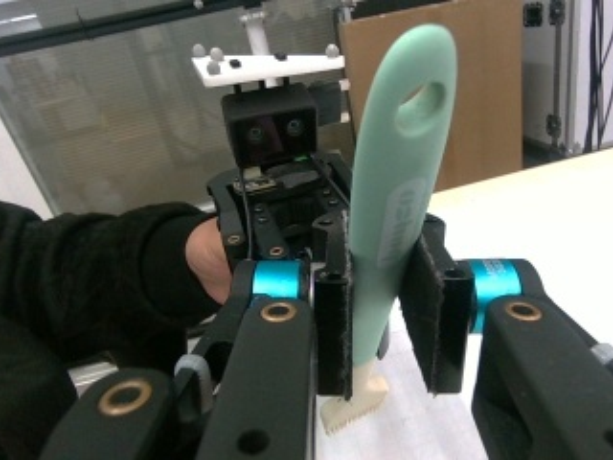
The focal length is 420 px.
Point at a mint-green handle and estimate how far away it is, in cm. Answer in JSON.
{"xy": [426, 56], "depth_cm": 7.0}
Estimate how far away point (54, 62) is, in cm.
213.1
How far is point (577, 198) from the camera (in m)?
0.492
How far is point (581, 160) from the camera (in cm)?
59.9
